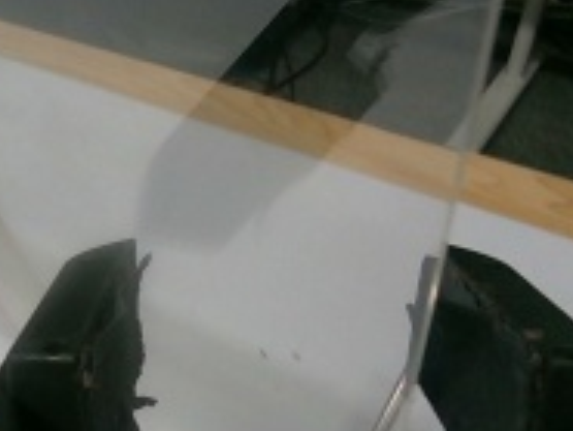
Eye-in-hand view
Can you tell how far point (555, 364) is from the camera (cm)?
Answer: 7.2 cm
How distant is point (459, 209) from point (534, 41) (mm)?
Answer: 1600 mm
